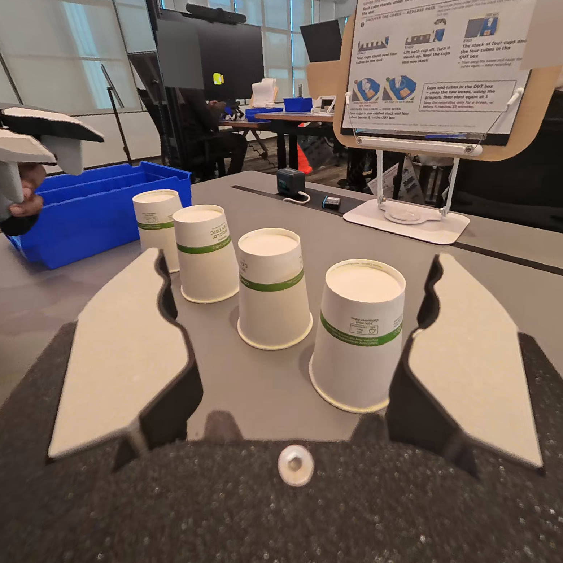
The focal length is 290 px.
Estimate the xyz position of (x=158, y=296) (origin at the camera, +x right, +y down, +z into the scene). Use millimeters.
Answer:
(-38, 4, 94)

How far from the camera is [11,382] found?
308mm

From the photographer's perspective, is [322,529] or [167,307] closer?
[322,529]

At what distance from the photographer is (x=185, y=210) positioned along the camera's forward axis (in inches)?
15.07

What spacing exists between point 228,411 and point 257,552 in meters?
0.24

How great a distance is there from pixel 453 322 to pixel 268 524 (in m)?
0.07

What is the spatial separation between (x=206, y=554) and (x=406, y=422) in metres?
0.05

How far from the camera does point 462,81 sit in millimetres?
409

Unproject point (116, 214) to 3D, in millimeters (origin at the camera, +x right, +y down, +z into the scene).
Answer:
(-285, -119, 516)

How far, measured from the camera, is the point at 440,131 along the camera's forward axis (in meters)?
0.45

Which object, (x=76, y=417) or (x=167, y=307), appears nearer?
(x=76, y=417)

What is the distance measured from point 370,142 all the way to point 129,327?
554 millimetres

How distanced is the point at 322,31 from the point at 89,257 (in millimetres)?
2097

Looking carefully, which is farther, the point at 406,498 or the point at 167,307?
the point at 167,307

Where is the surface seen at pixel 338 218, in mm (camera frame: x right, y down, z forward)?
(126, -142, 619)

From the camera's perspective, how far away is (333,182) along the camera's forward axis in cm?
354.2

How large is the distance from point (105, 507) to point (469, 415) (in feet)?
0.22

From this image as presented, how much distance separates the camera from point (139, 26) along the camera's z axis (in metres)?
4.30

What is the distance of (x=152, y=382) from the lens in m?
0.07

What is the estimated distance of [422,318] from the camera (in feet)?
0.34

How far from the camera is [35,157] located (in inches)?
9.16
